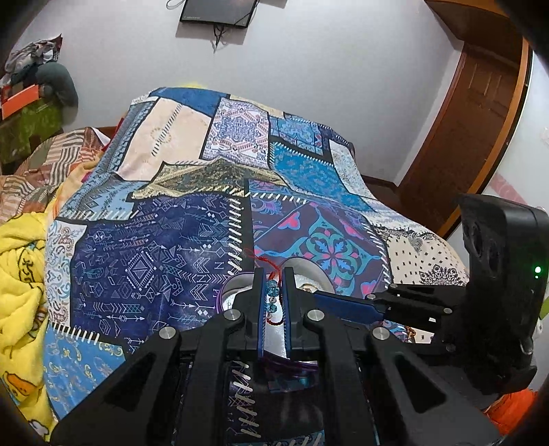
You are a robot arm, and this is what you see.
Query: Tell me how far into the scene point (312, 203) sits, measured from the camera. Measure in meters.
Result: 0.302 meters.
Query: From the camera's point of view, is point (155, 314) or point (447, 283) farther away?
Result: Point (447, 283).
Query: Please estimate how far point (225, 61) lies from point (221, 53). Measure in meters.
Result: 0.060 meters.
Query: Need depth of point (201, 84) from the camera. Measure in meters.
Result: 1.049 meters.
